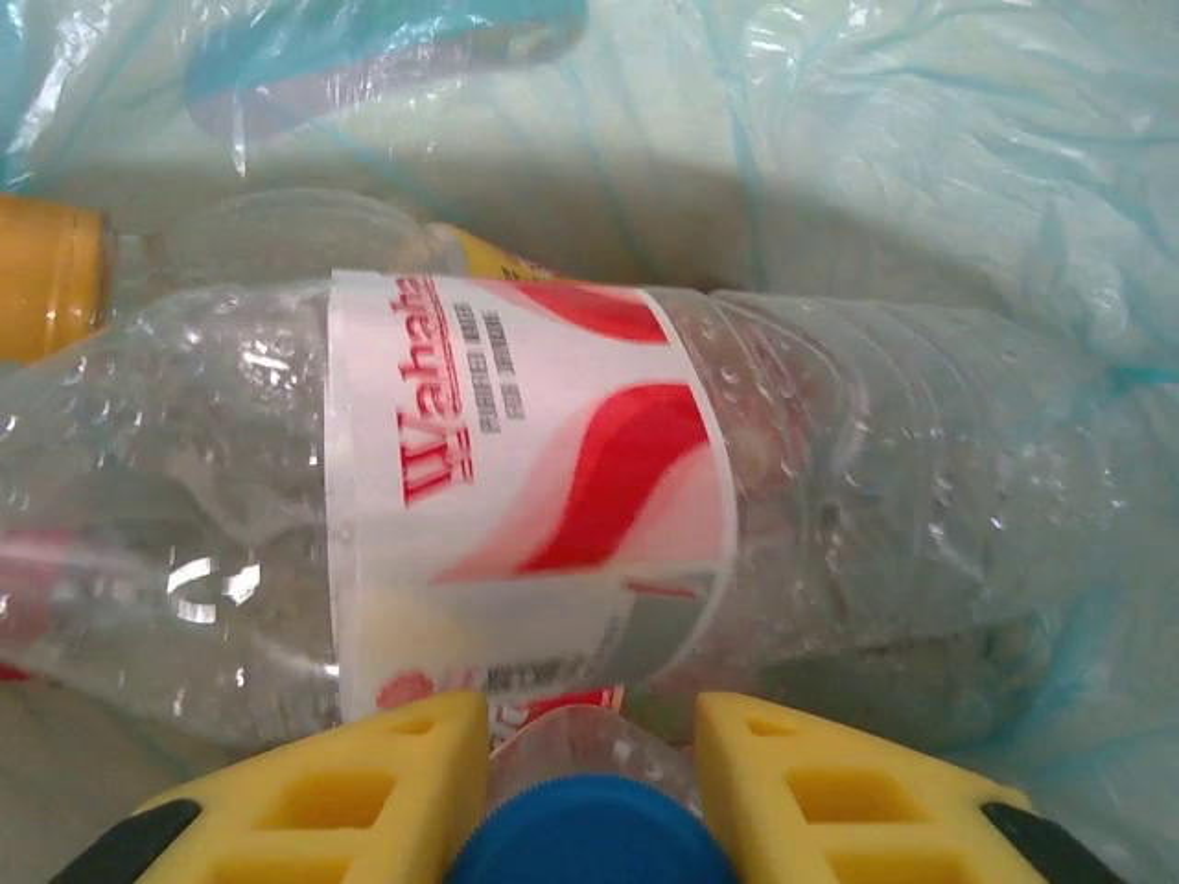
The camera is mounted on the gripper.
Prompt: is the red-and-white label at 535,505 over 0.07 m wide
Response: Nope

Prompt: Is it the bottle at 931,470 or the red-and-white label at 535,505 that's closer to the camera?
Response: The red-and-white label, it seems.

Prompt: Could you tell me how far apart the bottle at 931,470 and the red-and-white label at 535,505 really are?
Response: ~0.078 m

